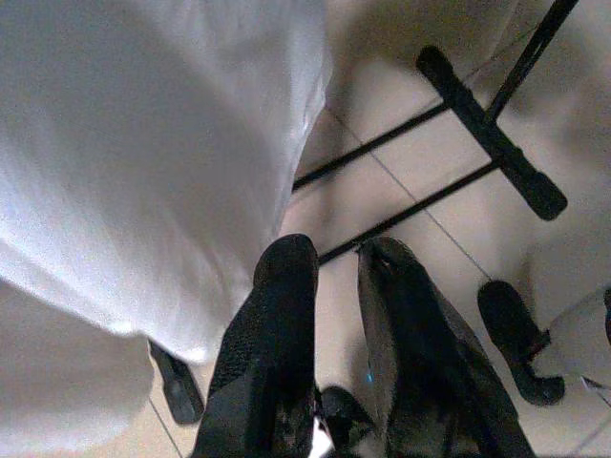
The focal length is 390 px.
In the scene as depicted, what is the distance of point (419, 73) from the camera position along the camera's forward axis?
756mm

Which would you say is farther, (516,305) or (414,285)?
(516,305)

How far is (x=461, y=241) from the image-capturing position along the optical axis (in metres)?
0.668

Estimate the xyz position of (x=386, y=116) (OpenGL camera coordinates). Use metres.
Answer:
(0.148, 0.214, -0.743)

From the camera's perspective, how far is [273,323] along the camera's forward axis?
6.6cm

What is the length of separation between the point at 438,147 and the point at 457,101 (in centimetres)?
11.3

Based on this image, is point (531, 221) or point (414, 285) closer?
point (414, 285)

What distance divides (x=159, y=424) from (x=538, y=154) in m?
0.799

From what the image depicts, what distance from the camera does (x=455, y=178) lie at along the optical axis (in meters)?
0.697

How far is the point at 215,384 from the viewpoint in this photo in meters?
0.061

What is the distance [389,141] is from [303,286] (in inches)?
27.33

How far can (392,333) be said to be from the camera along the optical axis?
67 mm

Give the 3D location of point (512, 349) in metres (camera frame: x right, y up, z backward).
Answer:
(0.328, -0.195, -0.625)

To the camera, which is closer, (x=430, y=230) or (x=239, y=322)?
(x=239, y=322)

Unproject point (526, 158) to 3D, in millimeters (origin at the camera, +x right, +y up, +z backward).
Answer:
(395, 127, -703)

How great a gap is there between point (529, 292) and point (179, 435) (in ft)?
2.055

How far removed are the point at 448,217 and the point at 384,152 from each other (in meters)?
0.166

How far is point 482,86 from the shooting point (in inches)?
29.35

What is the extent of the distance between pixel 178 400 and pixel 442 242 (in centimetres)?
50.6

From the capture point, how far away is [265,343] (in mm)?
63

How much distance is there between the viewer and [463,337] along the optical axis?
0.065 meters
